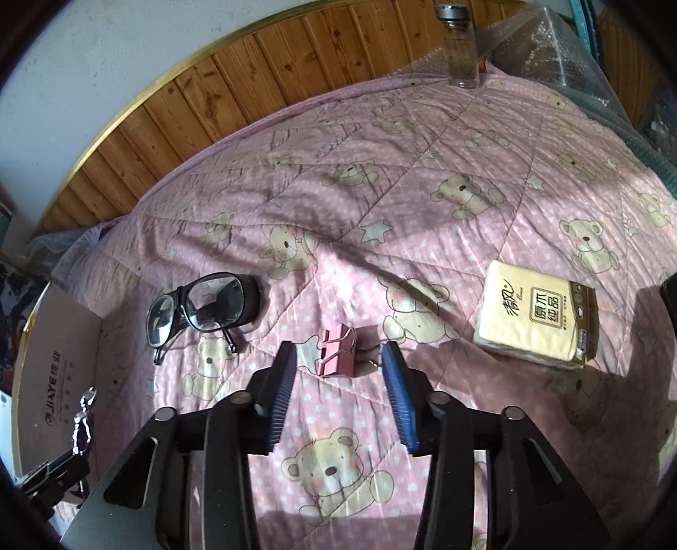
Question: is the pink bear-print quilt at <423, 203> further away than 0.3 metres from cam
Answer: no

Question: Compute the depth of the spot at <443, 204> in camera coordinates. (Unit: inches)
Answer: approx. 8.1 inches

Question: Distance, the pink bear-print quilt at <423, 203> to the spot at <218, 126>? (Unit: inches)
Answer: approx. 18.8 inches

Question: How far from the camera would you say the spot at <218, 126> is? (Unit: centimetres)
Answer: approx. 44.5 centimetres

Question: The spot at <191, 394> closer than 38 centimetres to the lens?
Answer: yes

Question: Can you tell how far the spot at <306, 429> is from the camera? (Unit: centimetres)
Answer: approx. 14.3 centimetres

